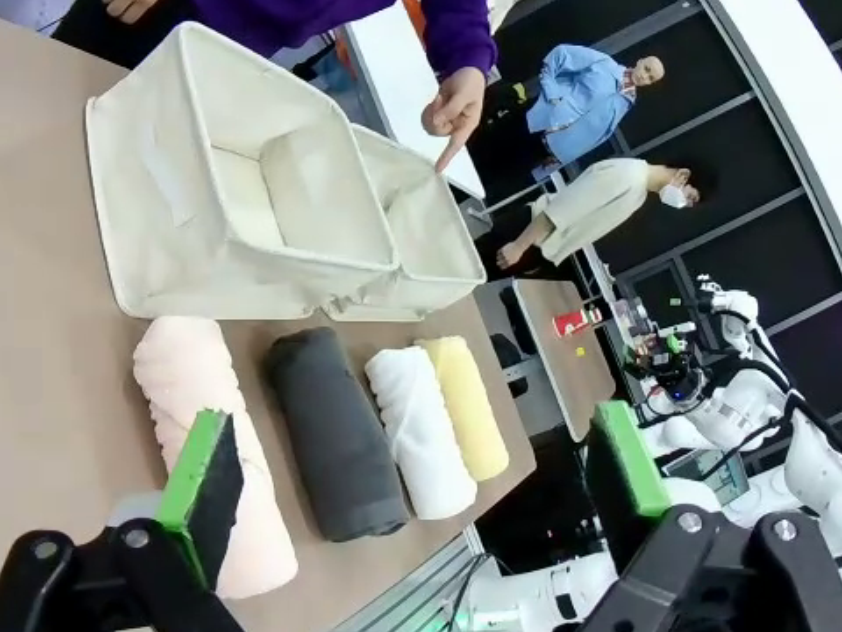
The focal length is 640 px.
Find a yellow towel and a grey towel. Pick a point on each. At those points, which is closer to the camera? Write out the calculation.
Yellow towel: at (460, 376), depth ≈ 90.5 cm
Grey towel: at (346, 467), depth ≈ 55.6 cm
Comparison: 55.6 < 90.5
Answer: grey towel
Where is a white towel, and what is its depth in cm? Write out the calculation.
Pixel: (400, 374)
Opposite edges: (391, 350), (450, 515)
Size in the image = √((450 − 391)² + (515 − 350)²) = 175 px
Physical size ≈ 20.9 cm
Distance = focal length × physical size ÷ size in the image = 640 × 20.9 ÷ 175 = 76.4 cm
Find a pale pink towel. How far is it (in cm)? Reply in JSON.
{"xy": [183, 362], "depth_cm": 44.0}
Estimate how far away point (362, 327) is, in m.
0.82
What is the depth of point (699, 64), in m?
4.04
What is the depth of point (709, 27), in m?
4.01
